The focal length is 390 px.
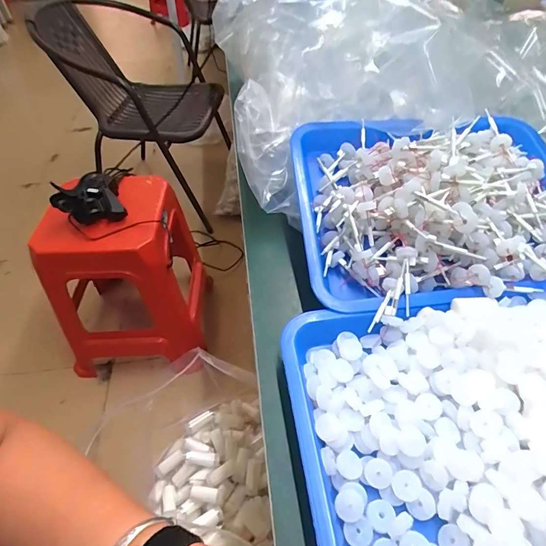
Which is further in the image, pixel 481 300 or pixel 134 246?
pixel 134 246

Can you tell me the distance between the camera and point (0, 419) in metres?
0.287

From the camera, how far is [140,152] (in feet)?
6.642

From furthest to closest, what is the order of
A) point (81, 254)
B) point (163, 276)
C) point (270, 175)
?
point (163, 276)
point (81, 254)
point (270, 175)

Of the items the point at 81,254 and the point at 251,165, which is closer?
the point at 251,165

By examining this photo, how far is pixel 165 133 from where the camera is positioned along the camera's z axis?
1.463 m

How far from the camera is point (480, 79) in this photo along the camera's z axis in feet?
1.776

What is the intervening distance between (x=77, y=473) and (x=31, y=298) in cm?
145.2

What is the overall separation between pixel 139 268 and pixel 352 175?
2.110 feet

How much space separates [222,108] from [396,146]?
1.681 meters

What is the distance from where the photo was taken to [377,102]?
529 millimetres

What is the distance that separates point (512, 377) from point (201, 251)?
1.337 m

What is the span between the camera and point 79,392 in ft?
3.997

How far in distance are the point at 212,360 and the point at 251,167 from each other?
0.903ft

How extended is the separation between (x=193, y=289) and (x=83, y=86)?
2.611 ft

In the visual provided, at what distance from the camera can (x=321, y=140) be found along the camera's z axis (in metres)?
0.509

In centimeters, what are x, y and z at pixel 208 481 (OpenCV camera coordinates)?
(-10.0, 32.0, 60.2)

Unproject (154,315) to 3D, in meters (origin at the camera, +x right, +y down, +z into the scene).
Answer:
(-0.341, 0.122, 1.127)

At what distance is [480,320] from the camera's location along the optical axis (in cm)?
37.0

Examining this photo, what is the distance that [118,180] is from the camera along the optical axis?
104.8 cm

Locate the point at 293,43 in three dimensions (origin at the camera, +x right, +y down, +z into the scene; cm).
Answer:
(3.1, -34.7, 59.3)

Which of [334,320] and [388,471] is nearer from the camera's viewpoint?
[388,471]

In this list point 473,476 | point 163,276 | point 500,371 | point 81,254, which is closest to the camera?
point 473,476
